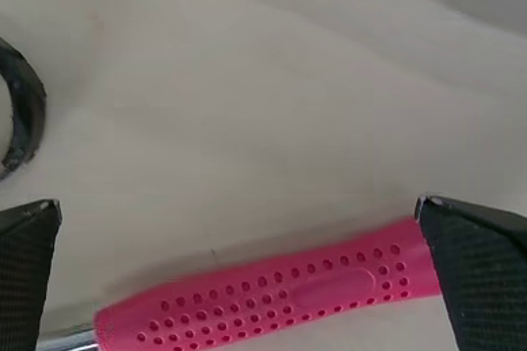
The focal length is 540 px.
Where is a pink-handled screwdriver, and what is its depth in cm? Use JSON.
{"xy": [217, 308], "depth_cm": 16.0}
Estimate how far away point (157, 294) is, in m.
0.163
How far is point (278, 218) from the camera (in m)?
0.168
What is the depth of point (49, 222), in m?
0.098
